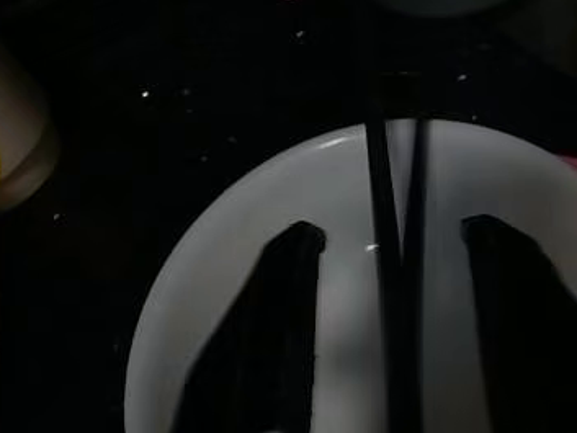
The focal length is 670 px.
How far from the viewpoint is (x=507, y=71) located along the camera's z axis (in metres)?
0.298

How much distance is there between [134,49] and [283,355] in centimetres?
33.9

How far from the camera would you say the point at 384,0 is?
0.337m

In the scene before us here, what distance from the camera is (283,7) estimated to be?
36.8 cm

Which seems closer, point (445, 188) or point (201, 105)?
point (445, 188)

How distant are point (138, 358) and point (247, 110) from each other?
0.156 m

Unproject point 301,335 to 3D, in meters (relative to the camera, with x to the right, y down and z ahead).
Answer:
(0.002, 0.015, 0.084)

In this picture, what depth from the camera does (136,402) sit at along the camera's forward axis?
0.667ft

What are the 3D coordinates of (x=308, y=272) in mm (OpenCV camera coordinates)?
(3, 8, 94)

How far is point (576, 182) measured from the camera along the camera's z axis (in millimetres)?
193

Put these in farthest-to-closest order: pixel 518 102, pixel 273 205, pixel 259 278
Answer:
pixel 518 102, pixel 273 205, pixel 259 278

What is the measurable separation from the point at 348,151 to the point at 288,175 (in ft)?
0.077

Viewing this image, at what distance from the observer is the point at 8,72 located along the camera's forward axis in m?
0.310

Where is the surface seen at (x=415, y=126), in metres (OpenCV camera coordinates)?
(0.046, -0.032, 0.229)

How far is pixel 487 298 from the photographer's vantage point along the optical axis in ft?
0.284

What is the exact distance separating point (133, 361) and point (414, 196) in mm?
106

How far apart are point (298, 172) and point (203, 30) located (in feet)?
0.570

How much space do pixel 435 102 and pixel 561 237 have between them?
0.398ft

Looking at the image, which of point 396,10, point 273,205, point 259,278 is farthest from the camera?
point 396,10

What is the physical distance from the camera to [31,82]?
33.2cm

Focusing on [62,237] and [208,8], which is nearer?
[62,237]

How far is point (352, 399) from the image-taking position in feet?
0.734

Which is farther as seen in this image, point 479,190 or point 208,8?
point 208,8
